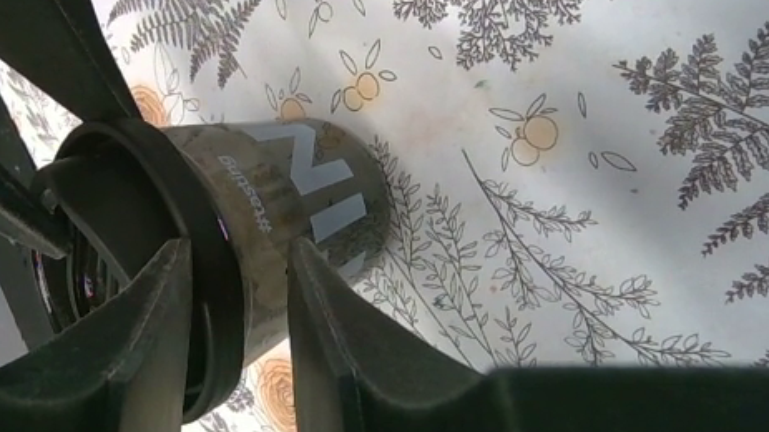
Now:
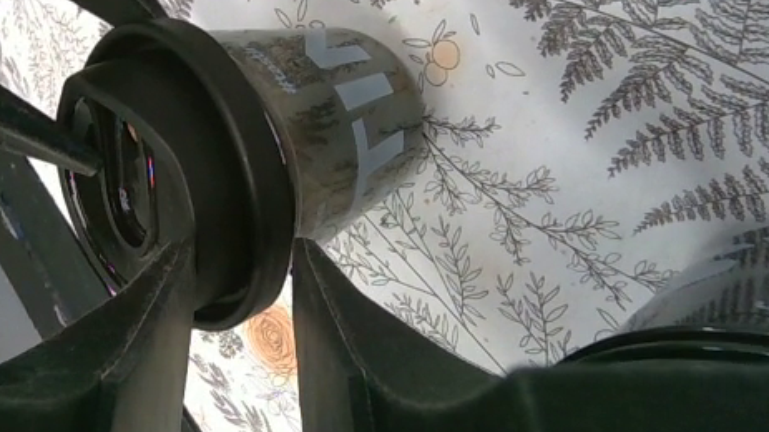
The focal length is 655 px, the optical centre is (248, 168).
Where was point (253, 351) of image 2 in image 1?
[264, 410]
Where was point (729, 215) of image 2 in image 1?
out of view
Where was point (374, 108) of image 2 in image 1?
moved
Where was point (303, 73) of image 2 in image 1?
moved
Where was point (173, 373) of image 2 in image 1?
on the gripper
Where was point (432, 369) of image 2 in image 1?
on the gripper
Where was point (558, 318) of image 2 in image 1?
out of view
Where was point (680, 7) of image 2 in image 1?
out of view
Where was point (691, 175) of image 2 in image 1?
out of view
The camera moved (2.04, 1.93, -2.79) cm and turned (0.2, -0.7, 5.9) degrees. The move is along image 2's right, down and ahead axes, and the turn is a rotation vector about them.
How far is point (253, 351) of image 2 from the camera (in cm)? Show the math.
Match in image 1: (264, 410)
Lens distortion: small
With the camera's turn undone = (264, 410) rotated by (-0.2, 0.7, -5.9) degrees = (297, 409)
Parallax in y = 409 - 351 = 58 px
Pixels from centre = 409 - 168 = 241 px
Depth = (focal length * move down - pixels from centre * move ahead) / parallax = (655 * 1.93 - 241 * (-2.79)) / 58 = (1264.15 - (-672.39)) / 58 = 1936.54 / 58 = 33.4 cm
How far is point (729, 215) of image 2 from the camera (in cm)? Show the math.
Match in image 1: out of view, so can't triangulate
Estimated depth ≈ 17.2 cm
